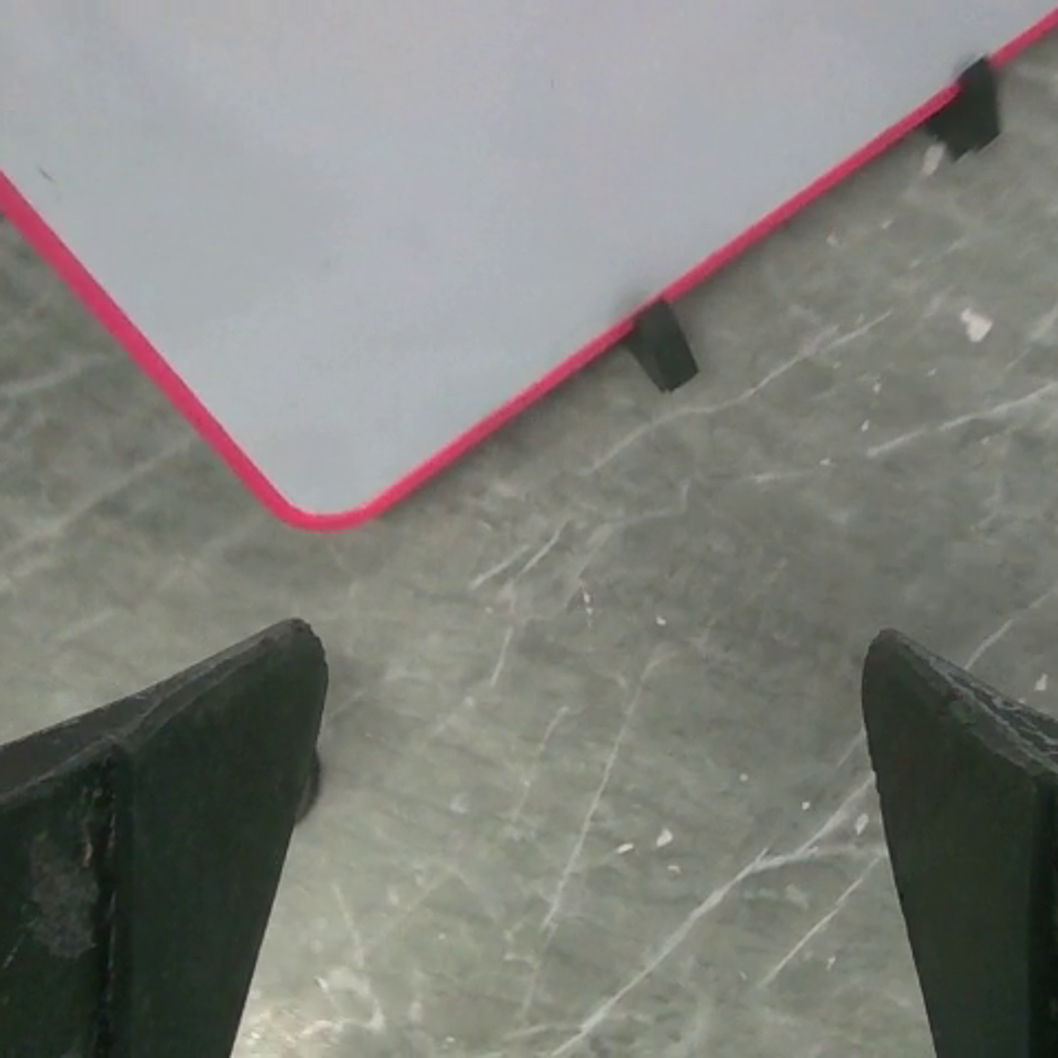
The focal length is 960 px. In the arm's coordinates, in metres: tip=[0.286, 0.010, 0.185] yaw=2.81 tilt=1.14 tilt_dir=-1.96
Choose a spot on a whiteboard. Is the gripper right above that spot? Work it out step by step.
Whiteboard: at (360, 199)
Where the gripper would land: (543, 717)
Error right in the image ≈ -0.056 m
Error up in the image ≈ 0.127 m
Image right, in the arm's axes = (cos(yaw), sin(yaw)) = (cos(2.81), sin(2.81)) = (-0.946, 0.326)
Image up, in the arm's axes = (-sin(yaw), cos(yaw)) = (-0.326, -0.946)
Move = error right · image right + error up · image up = -0.056 · (-0.946, 0.326) + 0.127 · (-0.326, -0.946) = (0.012, -0.138) m
Goal = tip + move = (0.286, 0.010) + (0.012, -0.138) = (0.298, -0.128) m
Length of the move = √(0.012² + (-0.138)²) = 0.139 m
Lined up (within 0.02 m)? 0.139 ≥ 0.02, so no
